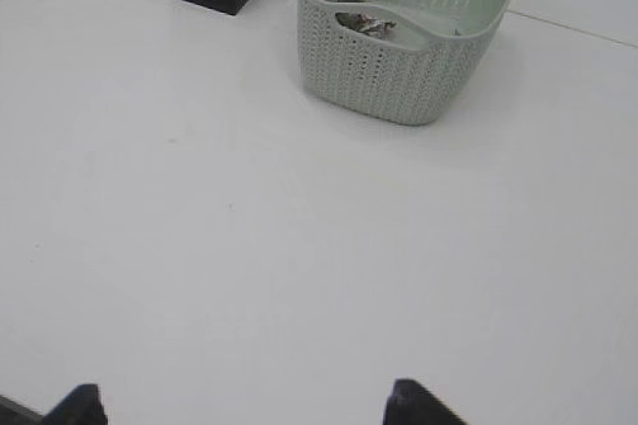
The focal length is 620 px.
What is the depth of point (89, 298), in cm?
39.8
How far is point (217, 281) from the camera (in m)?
0.41
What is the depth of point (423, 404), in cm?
10.5
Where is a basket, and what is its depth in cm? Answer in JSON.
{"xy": [402, 78], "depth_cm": 47.5}
